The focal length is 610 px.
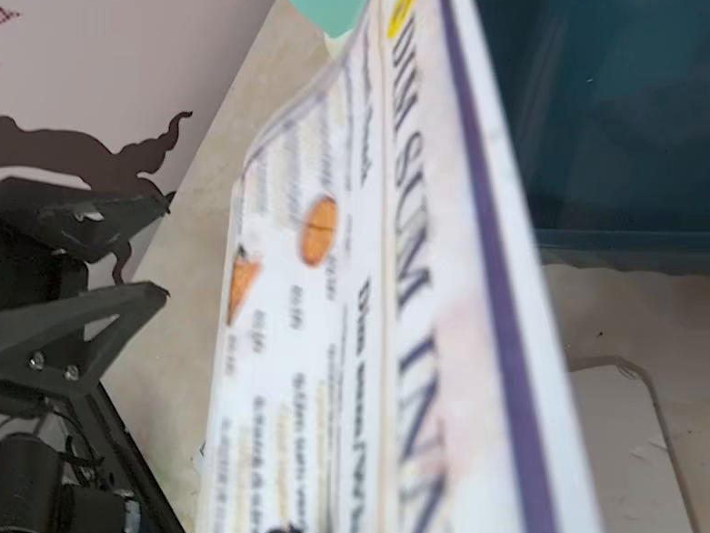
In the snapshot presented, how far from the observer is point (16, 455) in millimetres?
461

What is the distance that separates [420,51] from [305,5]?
45.6 cm

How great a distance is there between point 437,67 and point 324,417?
5.5 cm

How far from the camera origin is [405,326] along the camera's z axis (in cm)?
8.2

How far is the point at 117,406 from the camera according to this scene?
665 millimetres

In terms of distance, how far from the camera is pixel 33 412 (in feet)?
0.993

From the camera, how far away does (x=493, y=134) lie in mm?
75

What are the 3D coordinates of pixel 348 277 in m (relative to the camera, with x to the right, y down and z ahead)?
(-0.002, 0.001, 0.107)

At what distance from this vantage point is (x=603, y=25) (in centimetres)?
39.0

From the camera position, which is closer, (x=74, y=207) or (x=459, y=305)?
(x=459, y=305)

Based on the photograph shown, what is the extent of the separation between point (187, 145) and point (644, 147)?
63.2 cm

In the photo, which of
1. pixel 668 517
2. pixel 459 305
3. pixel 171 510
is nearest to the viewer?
pixel 459 305

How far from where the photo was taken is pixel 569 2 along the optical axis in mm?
411

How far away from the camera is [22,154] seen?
2.316ft

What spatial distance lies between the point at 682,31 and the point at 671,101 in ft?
0.143

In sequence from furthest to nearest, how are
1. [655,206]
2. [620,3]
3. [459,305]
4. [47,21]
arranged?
[47,21] > [620,3] > [655,206] > [459,305]

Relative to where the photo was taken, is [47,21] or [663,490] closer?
[663,490]

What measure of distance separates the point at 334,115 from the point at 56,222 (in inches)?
8.40

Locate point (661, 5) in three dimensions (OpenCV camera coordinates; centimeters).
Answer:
(18.2, -14.7, 36.6)

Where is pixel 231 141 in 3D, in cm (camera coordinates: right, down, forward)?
(-15.1, -14.3, 71.8)

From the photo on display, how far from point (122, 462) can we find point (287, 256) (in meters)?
0.527

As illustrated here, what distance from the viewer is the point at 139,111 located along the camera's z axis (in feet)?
2.550
